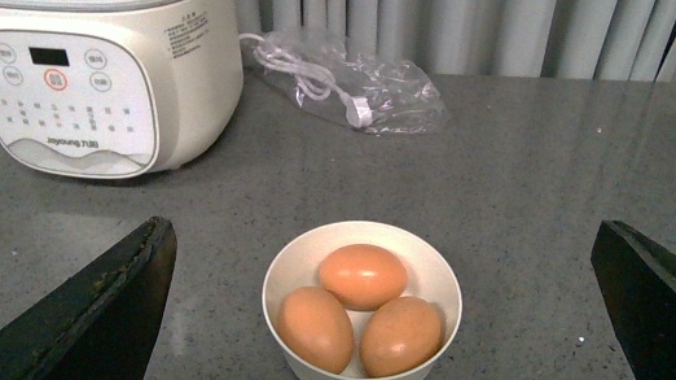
### How much reach is still needed along the approach axis to get level with the egg @ (403, 332), in mm?
111

### Horizontal alignment with the white bowl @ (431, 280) requires moving which way, left or right?
right

### In this camera frame, is the white bowl above or below where the gripper is pointing, i.e. should it move up or down?
down

### how much further does the gripper need to advance to be level with the white bowl
Report lengths in mm.
159

